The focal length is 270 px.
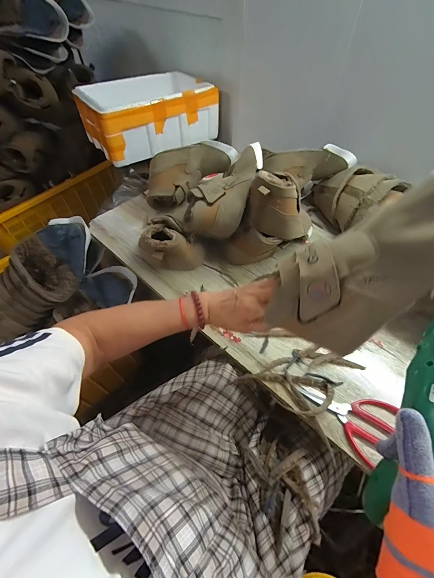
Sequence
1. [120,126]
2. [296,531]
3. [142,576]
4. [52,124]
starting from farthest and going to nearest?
1. [52,124]
2. [120,126]
3. [296,531]
4. [142,576]

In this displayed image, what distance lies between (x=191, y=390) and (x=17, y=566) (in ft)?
1.150

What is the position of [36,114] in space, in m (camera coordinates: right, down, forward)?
(-0.668, -0.648, 0.986)

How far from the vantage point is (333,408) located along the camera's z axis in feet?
1.556

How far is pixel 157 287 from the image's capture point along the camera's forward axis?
0.631 meters

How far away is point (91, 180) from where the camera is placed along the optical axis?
1278mm

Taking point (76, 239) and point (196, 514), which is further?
point (76, 239)

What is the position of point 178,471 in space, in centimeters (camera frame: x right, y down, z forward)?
(-4.0, 19.1, 29.2)

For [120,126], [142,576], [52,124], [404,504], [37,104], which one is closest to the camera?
[142,576]

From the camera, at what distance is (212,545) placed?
23.6 cm

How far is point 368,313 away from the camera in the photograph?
29.2 centimetres

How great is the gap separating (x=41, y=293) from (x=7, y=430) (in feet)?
2.063

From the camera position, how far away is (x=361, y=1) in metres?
0.624

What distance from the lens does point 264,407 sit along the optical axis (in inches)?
21.47

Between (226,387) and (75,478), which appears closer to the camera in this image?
(75,478)

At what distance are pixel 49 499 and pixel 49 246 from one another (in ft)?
2.369

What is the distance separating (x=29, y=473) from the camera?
18.3cm

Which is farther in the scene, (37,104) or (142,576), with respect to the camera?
(37,104)

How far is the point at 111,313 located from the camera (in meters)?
0.396

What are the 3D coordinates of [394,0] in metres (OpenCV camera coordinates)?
(0.423, -0.688, 0.614)

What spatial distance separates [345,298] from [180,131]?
853mm

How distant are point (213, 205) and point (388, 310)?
0.394 metres

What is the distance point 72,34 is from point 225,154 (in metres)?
0.750
